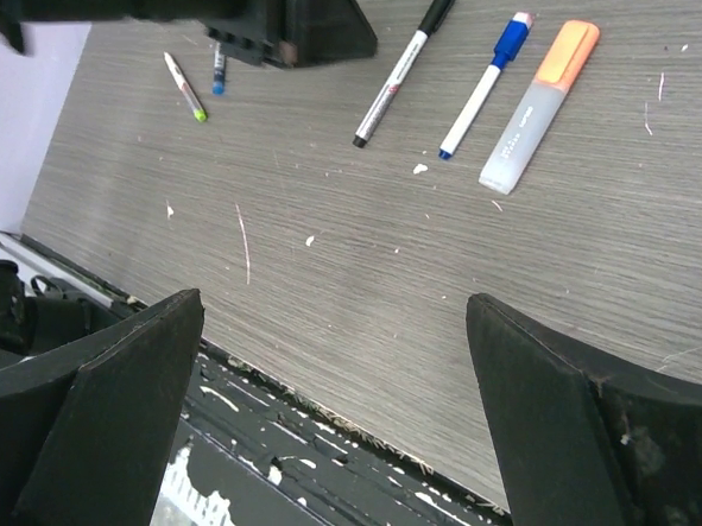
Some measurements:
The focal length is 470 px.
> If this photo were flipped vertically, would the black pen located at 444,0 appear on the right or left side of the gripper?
right
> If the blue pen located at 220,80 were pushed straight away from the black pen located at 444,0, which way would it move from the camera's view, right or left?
left
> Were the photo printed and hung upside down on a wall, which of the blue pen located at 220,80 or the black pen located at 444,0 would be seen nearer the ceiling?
the blue pen
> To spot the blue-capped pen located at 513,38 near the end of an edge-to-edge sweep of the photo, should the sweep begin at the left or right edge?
left
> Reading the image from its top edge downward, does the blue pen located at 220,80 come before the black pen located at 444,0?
no
